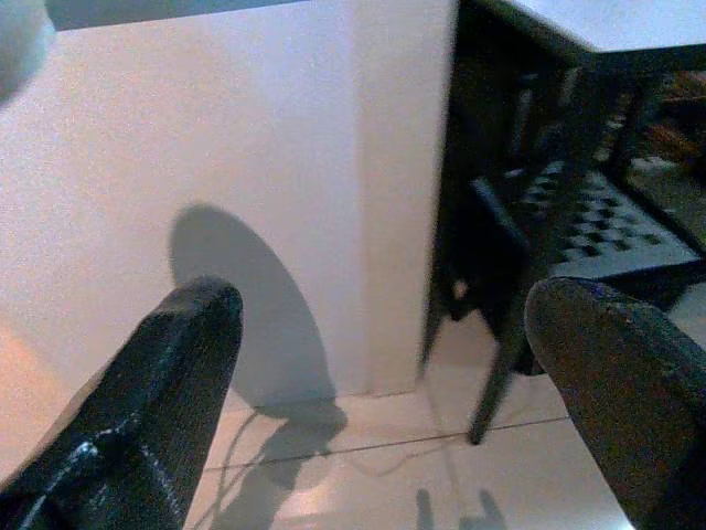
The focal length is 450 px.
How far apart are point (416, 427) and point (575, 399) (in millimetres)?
802

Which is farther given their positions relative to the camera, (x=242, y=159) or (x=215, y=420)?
(x=242, y=159)

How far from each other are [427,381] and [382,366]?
161 mm

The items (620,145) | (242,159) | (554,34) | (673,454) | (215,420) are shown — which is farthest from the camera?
(620,145)

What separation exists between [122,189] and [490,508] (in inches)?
28.75

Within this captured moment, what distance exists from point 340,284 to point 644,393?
1.822 ft

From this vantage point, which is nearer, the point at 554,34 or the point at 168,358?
the point at 168,358

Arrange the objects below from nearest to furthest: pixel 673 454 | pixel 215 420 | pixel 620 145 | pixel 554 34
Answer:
pixel 673 454
pixel 215 420
pixel 554 34
pixel 620 145

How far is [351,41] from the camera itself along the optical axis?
1.339 feet

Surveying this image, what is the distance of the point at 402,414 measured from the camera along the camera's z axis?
84.9 centimetres

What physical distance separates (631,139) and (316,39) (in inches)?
33.32

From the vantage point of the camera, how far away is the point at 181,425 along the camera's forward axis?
0.226 feet

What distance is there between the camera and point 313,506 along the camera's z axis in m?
0.74

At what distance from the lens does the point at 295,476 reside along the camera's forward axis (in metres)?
0.78

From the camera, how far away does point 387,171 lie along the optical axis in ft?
1.65

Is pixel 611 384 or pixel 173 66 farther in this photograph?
pixel 173 66

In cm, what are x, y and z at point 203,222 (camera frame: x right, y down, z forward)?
(-17.4, -4.2, 52.7)

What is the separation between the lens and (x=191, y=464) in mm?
74

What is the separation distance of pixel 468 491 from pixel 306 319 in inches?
16.33

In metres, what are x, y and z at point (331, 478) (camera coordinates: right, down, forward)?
(-0.033, 0.385, 0.774)

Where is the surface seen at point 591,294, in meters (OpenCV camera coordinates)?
(0.046, 0.007, 0.083)

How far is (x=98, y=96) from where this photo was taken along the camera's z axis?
0.42m

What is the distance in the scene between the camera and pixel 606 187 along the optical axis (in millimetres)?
934
